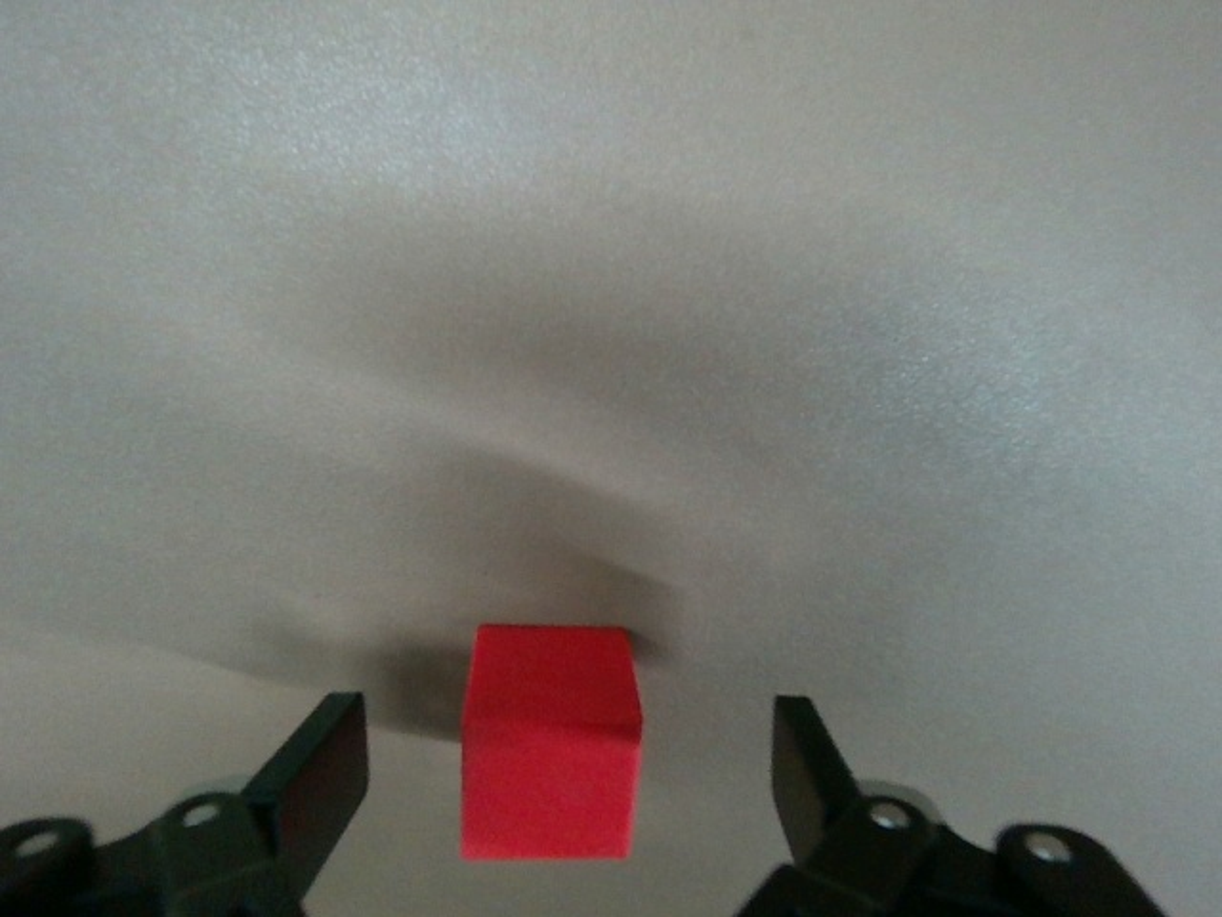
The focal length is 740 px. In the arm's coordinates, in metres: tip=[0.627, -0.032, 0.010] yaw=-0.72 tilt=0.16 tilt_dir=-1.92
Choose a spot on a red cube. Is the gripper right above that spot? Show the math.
Red cube: at (554, 705)
Where the gripper would land: (570, 746)
Offset right in the image ~ -0.002 m
Offset up in the image ~ 0.021 m
Image right, in the arm's axes = (cos(yaw), sin(yaw)) = (cos(-0.72), sin(-0.72)) = (0.752, -0.659)
Image up, in the arm's axes = (-sin(yaw), cos(yaw)) = (0.659, 0.752)
Move = offset right * image right + offset up * image up = -0.002 * (0.752, -0.659) + 0.021 * (0.659, 0.752) = (0.012, 0.017) m
Target = tip + move = (0.627, -0.032) + (0.012, 0.017) = (0.639, -0.015) m
Distance to move = sqrt(0.012**2 + 0.017**2) = 0.021 m
Lined up (within 0.02 m)? 0.021 >= 0.02, so no
